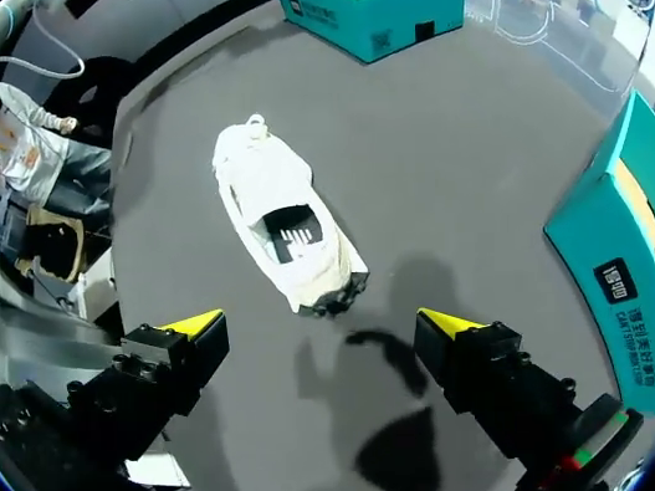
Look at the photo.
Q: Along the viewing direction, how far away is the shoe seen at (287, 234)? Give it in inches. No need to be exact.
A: about 11 inches
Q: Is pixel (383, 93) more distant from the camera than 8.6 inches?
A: yes
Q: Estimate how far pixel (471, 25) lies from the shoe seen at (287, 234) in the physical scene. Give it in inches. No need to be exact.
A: about 25 inches
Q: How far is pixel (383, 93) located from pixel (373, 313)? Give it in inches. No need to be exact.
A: about 13 inches
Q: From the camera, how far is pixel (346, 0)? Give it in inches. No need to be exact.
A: about 11 inches
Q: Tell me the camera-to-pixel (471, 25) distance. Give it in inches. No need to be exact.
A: about 15 inches
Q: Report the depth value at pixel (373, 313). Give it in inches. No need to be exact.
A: about 11 inches
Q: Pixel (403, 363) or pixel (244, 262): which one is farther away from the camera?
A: pixel (244, 262)
